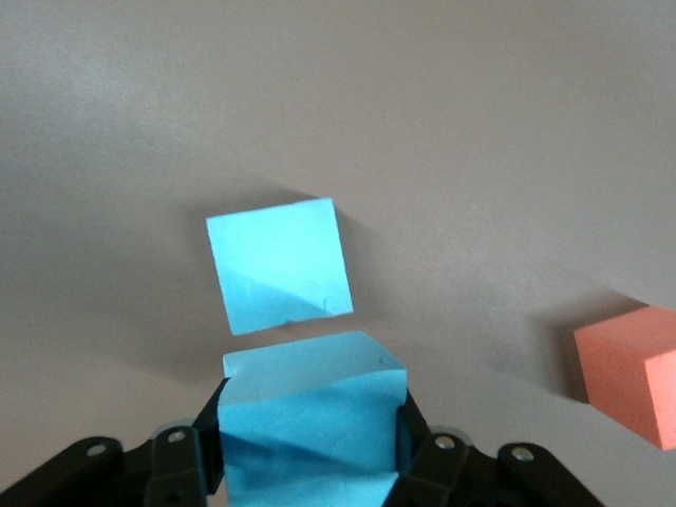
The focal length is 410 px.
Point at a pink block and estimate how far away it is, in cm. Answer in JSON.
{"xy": [627, 351], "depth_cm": 24.2}
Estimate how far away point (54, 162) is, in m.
0.24
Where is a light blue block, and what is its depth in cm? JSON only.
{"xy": [278, 256], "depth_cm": 20.0}
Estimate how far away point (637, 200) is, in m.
0.28
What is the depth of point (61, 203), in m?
0.24
